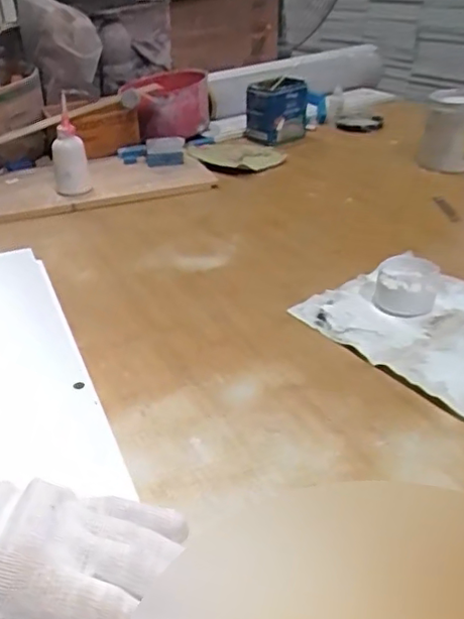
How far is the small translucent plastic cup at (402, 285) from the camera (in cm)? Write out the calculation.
Edges: (375, 284), (438, 284)
Actual span ≈ 7.3 cm
Span in the image = 438 − 375 = 63 px
Focal length ≈ 600 px
Distance from the camera = focal length × actual span / span in the image = 600 × 7.3 / 63 = 69.5 cm
